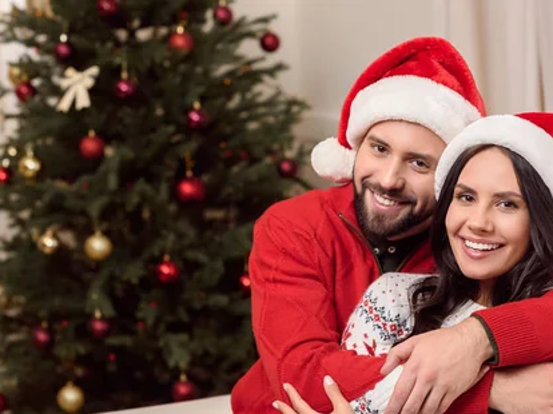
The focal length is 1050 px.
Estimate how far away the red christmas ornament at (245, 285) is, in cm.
345.3
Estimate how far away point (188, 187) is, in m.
3.299
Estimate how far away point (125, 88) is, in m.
3.211
